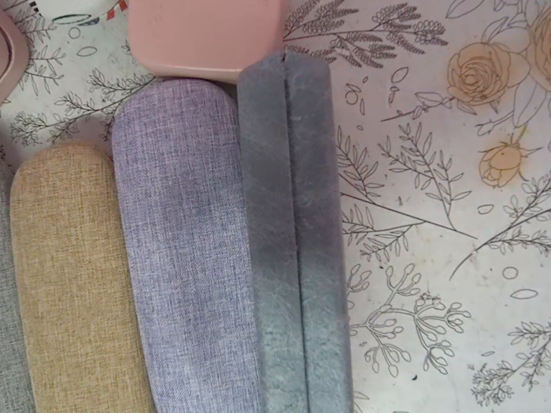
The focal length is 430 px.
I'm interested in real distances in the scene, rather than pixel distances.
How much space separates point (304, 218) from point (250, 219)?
0.063 ft

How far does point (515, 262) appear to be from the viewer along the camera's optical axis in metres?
0.210

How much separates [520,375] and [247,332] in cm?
13.6

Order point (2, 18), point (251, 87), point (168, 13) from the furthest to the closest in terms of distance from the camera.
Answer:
point (2, 18)
point (168, 13)
point (251, 87)

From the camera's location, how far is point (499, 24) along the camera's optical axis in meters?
0.203

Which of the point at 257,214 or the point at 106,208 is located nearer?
the point at 257,214

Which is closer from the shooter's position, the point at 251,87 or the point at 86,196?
the point at 251,87

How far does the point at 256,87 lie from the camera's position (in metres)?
0.146

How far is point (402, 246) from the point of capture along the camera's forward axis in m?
0.212

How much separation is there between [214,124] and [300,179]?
54mm

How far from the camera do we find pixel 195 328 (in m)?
0.187

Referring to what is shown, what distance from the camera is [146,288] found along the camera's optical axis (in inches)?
7.30

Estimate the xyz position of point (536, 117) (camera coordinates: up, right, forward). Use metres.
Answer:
(0.038, 0.120, 0.205)

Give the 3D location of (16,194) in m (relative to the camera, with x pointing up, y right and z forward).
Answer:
(0.005, -0.126, 0.198)

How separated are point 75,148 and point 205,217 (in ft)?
0.233

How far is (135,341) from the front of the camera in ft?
0.660

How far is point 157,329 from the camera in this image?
187 mm

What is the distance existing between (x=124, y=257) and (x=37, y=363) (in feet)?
0.232

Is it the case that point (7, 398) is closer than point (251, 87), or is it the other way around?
point (251, 87)

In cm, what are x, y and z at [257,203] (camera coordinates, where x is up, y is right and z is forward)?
(0.1, -0.7, 14.9)

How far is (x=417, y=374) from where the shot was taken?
215 millimetres

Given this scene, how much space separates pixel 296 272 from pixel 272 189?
0.028 m

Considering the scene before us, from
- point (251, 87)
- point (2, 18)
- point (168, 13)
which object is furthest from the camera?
point (2, 18)
